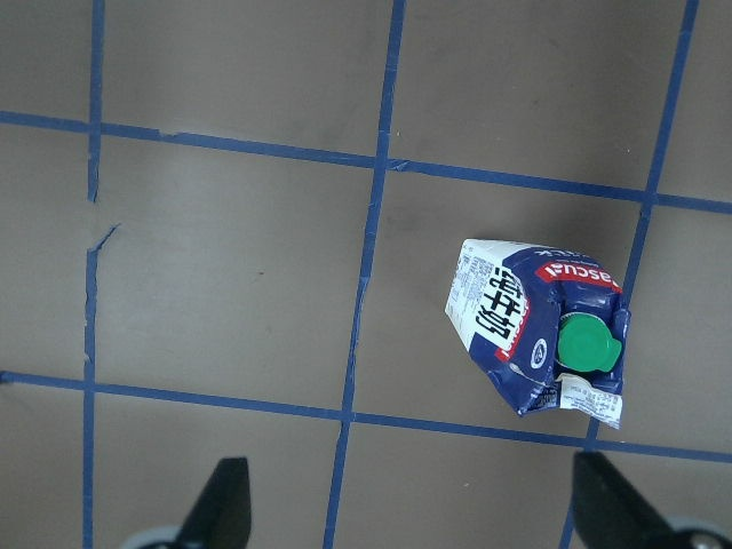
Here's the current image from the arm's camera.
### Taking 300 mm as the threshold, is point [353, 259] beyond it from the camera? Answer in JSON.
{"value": true}

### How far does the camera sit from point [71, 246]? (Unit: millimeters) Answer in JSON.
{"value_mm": 472}

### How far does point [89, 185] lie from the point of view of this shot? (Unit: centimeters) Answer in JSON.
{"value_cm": 46.1}

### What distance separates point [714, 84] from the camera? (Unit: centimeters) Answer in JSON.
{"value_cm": 44.4}

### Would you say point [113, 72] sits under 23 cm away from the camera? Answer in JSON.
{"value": false}

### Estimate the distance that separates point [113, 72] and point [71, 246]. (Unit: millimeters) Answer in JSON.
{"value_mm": 155}

